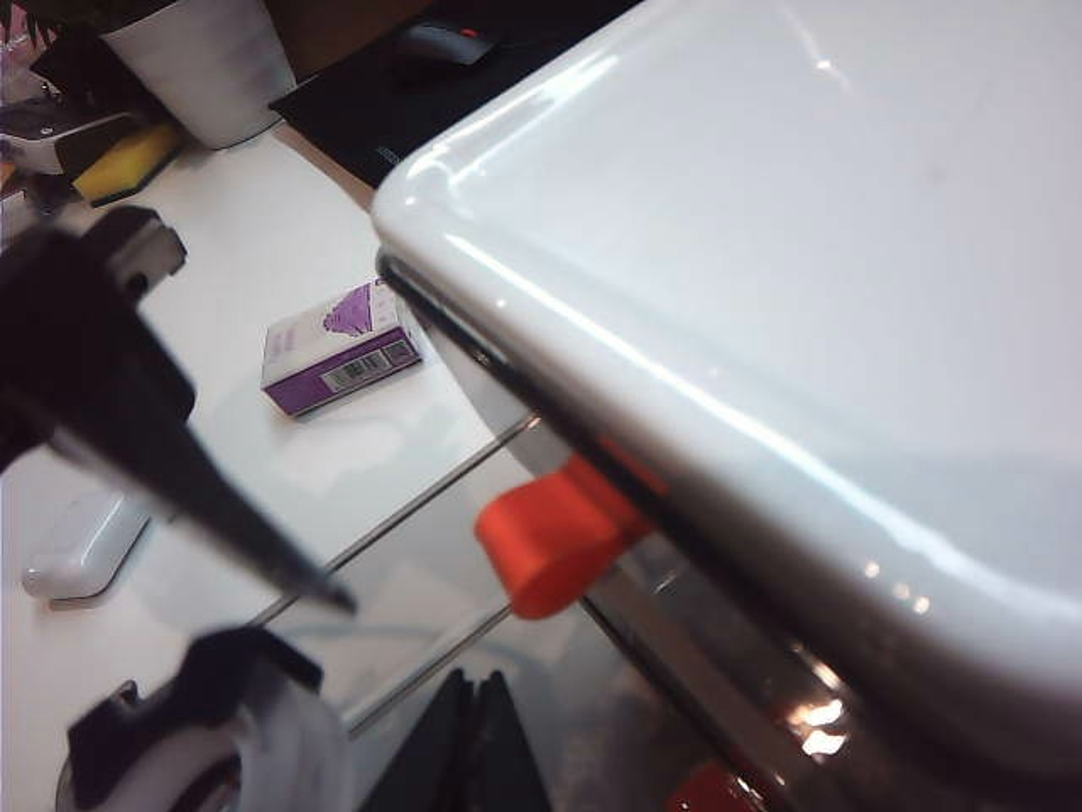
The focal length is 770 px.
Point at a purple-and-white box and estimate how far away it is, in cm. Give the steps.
Pixel: (340, 354)
Opposite edges: (260, 383), (402, 318)
Apparent size = sqrt((402 - 260)**2 + (383 - 318)**2) = 156 px
Physical size ~ 7.6 cm
Distance from the camera = focal length * physical size / apparent size = 770 * 7.6 / 156 = 37.5 cm
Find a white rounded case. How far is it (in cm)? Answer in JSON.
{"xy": [85, 542], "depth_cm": 34.7}
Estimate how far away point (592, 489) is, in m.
0.100
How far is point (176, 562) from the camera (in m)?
0.343
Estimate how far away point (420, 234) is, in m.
0.117
